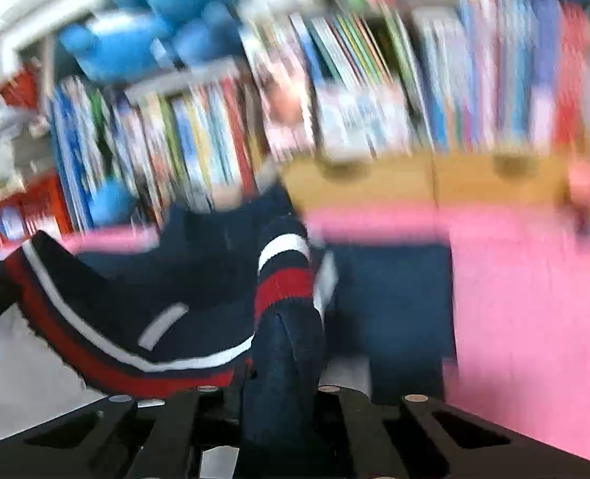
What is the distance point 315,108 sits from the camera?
1.832 ft

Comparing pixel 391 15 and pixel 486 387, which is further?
pixel 391 15

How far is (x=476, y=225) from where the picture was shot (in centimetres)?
45.0

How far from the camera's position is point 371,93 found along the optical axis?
496mm

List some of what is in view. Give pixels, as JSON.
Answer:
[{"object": "raised striped hem", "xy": [75, 335]}]

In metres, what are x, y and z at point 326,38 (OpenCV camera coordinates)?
(0.050, -0.298, 0.544)

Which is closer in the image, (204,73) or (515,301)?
(515,301)

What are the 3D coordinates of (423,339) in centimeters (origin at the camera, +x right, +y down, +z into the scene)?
(9.1, 6.8, 26.6)

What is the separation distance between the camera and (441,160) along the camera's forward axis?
49.9cm

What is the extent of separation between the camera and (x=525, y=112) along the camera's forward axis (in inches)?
18.99

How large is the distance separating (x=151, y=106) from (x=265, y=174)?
234 mm

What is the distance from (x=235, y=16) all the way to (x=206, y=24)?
0.160 feet

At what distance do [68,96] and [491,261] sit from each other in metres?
0.670

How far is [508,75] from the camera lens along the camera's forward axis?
18.43 inches

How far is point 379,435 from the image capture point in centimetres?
7.1

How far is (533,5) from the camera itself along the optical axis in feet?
1.377

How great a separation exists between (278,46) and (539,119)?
0.394 m

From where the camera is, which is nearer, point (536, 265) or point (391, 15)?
point (536, 265)
